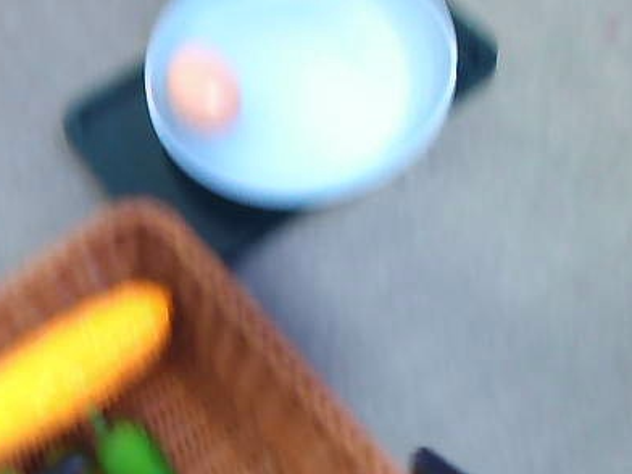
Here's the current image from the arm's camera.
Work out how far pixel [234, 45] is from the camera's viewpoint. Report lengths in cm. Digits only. 53.8
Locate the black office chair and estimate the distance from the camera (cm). no black office chair visible
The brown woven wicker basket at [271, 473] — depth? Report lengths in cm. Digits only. 38.8
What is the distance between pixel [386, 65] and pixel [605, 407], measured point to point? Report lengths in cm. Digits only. 26.6
